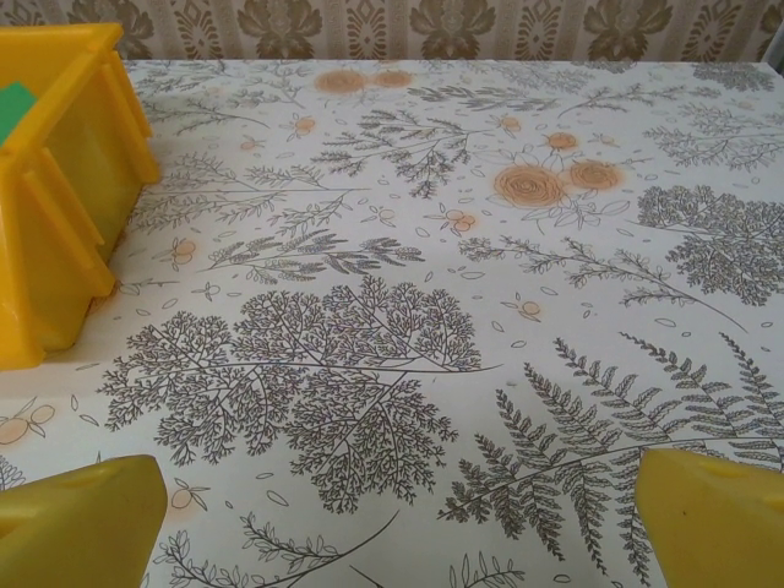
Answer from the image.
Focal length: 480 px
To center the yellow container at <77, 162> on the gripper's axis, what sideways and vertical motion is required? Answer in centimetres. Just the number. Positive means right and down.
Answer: [-14.0, -3.6]
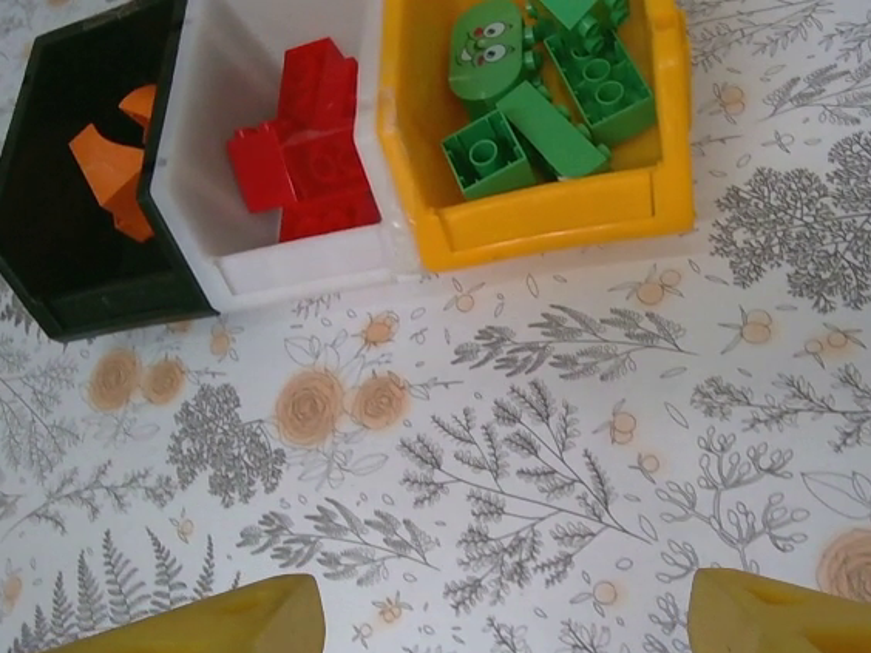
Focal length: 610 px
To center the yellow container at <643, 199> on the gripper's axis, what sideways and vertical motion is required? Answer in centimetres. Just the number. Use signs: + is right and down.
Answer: [5.8, -3.1]
